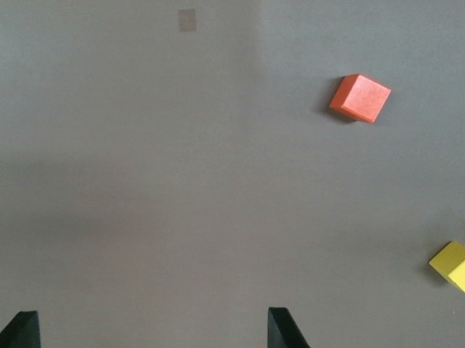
What side-to-side motion aligns the claw with the orange cube? 9.6 inches to the right
Find the distance between the orange cube and the camera. 19.8 inches
